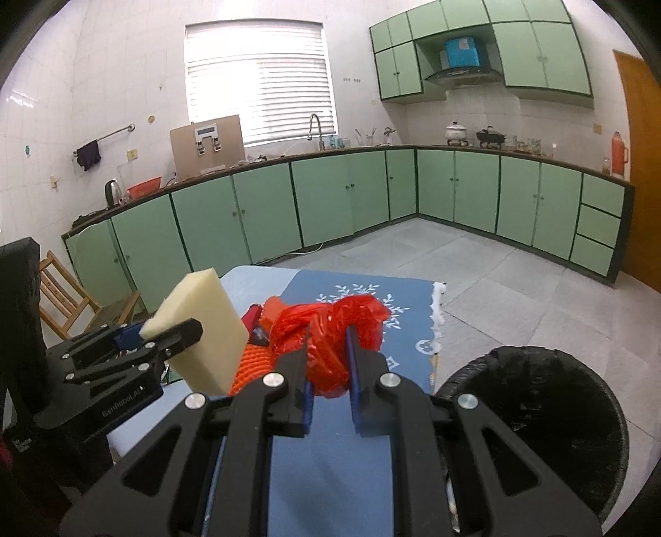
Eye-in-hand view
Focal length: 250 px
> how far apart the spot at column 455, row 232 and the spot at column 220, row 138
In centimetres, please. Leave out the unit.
208
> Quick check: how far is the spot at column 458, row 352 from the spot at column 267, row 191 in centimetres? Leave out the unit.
150
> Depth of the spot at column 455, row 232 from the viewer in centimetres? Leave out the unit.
207
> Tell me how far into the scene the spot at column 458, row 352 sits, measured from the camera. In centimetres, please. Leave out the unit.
92
